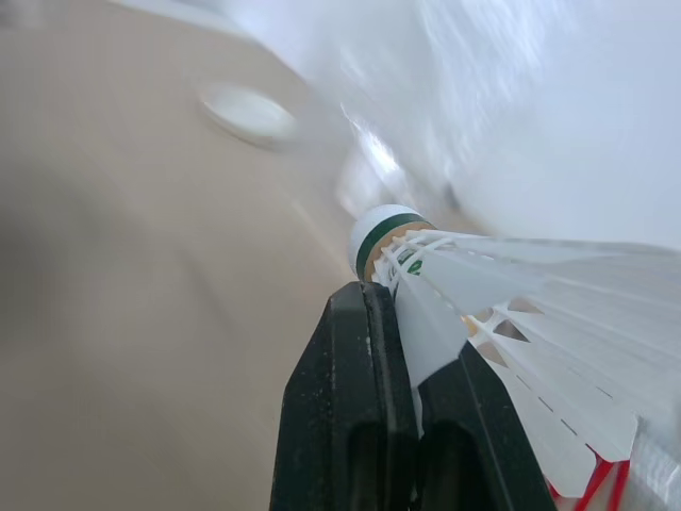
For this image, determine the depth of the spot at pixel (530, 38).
30.3 cm.
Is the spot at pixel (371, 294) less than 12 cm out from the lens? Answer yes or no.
Yes.
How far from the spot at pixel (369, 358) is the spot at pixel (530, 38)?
32.6 cm.
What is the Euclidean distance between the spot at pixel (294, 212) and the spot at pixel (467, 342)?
34.6 cm.
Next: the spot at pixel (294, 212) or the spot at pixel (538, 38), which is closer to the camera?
The spot at pixel (538, 38).
